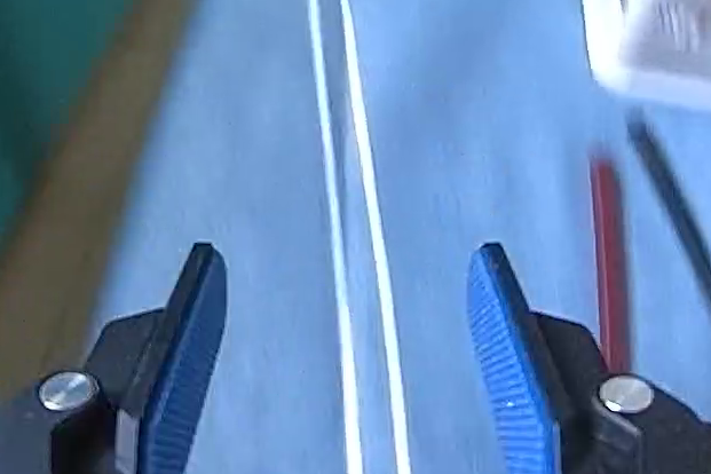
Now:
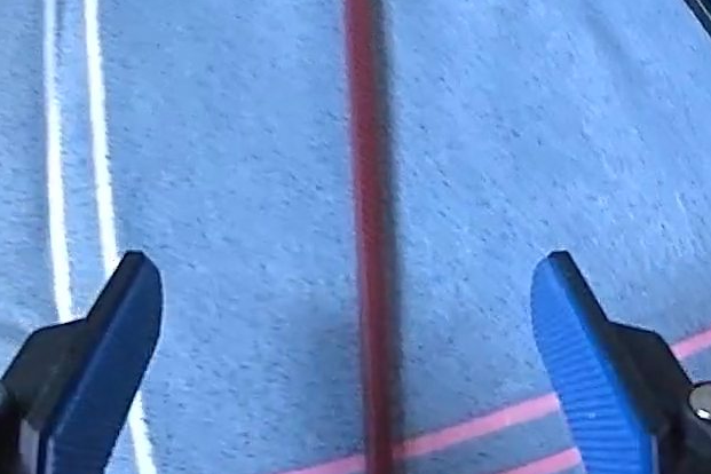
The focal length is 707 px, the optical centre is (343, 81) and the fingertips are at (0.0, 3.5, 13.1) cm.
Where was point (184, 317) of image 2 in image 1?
out of view
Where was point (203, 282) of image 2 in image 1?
out of view
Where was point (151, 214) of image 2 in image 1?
[438, 422]
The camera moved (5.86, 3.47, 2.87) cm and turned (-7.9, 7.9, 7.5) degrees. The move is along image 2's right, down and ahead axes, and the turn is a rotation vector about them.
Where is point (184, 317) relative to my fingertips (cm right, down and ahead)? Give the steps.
Match in image 1: out of view, so can't triangulate
Estimated depth ~ 15.3 cm
Right of the camera ~ -3.6 cm
Down from the camera ~ 5.4 cm
From the fingertips = (right, down, depth) - fingertips = (-3.6, 5.4, 15.3) - (0.0, 3.5, 13.1) = (-3.6, 1.9, 2.2) cm
Between the fingers? no
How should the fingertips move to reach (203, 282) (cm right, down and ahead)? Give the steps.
Match in image 1: out of view, so can't triangulate
Estimated depth ~ 15.9 cm
Right of the camera ~ -3.3 cm
Down from the camera ~ 4.7 cm
From the fingertips = (right, down, depth) - fingertips = (-3.3, 4.7, 15.9) - (0.0, 3.5, 13.1) = (-3.3, 1.2, 2.8) cm
Between the fingers? no
